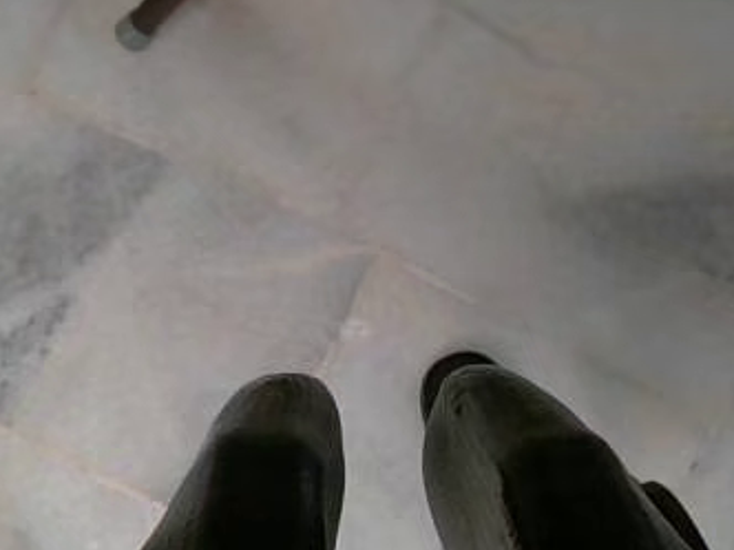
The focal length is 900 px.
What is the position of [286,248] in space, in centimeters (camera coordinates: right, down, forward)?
(-6.2, -1.9, 67.7)

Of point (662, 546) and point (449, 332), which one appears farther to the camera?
point (449, 332)

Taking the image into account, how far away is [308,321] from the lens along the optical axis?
669 mm

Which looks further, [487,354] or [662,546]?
[487,354]

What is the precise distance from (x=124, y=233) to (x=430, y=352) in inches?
9.90

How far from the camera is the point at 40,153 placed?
0.701m

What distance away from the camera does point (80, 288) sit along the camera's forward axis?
686mm

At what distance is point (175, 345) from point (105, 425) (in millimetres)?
83

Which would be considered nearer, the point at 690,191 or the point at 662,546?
the point at 662,546

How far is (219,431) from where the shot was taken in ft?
0.266

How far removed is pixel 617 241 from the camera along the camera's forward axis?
659mm

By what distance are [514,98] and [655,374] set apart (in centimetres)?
22.5

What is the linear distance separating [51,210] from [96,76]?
0.366 ft

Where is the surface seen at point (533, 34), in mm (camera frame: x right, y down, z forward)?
(122, -176, 680)

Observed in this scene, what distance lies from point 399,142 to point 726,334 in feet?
0.893

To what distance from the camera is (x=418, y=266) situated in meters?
0.668

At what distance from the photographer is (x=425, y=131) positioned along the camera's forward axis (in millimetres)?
678

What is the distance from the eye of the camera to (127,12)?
0.707 metres

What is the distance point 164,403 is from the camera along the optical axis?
67.1 cm

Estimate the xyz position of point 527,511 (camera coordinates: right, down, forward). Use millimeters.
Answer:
(12, 18, 67)

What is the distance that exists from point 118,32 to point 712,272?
1.578ft
